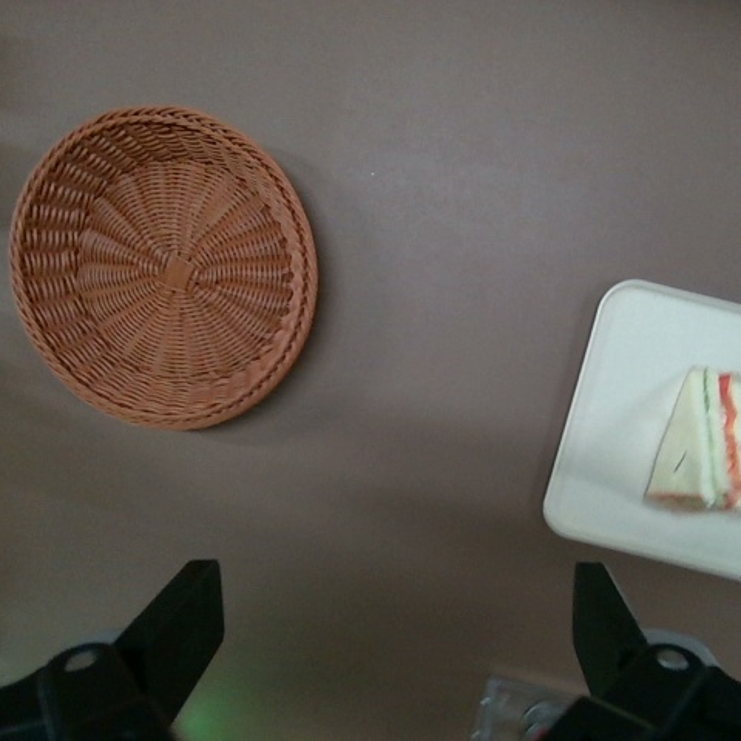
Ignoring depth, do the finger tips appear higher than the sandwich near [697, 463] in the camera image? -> No.
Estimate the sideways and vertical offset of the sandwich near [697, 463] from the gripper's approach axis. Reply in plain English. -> In the gripper's frame, pointing the fingers straight at the sandwich near [697, 463] calls for a shift of 23.4 cm to the right and 8.2 cm down.
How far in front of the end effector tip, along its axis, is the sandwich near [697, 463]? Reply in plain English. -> For the fingertips to be even with the sandwich near [697, 463], the arm must advance 35.1 cm.
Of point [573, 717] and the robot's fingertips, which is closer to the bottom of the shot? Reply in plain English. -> Point [573, 717] is closer to the bottom edge than the robot's fingertips.
